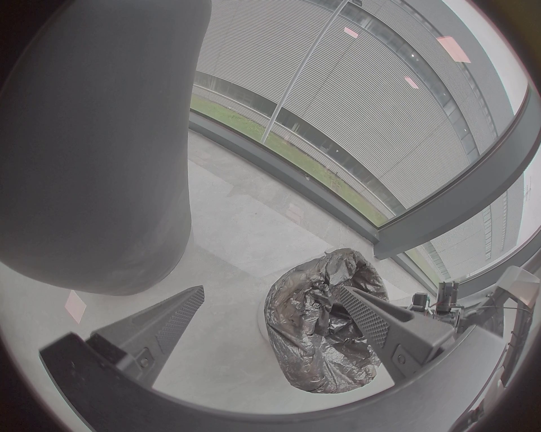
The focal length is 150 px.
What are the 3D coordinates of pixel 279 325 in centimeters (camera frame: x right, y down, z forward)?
(1.1, 13.2, 15.4)

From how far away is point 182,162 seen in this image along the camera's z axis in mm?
139

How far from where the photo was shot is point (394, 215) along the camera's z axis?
2.037 feet

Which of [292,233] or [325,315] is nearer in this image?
[325,315]

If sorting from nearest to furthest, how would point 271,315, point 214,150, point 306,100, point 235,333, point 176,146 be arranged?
point 176,146
point 271,315
point 235,333
point 306,100
point 214,150

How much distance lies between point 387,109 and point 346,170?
0.290 meters

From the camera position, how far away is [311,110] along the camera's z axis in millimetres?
443

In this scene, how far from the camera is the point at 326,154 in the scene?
1.802 feet

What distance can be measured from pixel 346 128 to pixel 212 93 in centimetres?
56.2

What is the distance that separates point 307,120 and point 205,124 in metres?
0.437

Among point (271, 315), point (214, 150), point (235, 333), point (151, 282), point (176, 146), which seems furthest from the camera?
point (214, 150)

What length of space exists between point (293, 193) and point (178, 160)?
1.741 ft

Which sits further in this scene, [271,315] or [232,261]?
[232,261]

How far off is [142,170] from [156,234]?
0.089 meters

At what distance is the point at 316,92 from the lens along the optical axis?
389 mm

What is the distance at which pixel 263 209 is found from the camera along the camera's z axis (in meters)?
0.513

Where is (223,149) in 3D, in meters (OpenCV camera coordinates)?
(-0.204, -0.292, 0.581)

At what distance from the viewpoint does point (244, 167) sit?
580 millimetres

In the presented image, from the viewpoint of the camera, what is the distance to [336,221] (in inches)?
25.99

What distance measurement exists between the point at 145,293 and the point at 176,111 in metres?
0.379

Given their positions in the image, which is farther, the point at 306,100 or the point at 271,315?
the point at 306,100

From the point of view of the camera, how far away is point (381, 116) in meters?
0.359

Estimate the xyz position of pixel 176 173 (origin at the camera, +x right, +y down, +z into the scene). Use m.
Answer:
(-0.097, -0.045, 0.131)
